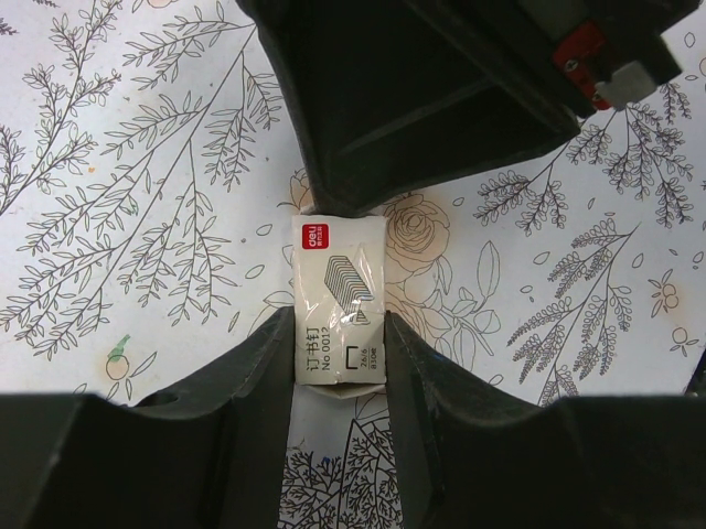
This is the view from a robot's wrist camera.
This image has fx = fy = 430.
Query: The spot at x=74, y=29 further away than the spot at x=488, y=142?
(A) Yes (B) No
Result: A
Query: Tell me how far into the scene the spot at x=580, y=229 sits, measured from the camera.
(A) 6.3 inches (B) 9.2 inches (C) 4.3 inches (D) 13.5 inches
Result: A
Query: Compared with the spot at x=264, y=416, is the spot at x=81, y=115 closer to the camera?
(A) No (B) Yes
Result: A
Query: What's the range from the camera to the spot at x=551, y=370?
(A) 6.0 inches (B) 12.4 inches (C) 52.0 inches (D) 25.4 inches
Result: A
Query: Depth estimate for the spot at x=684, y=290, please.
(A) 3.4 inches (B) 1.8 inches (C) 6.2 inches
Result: C
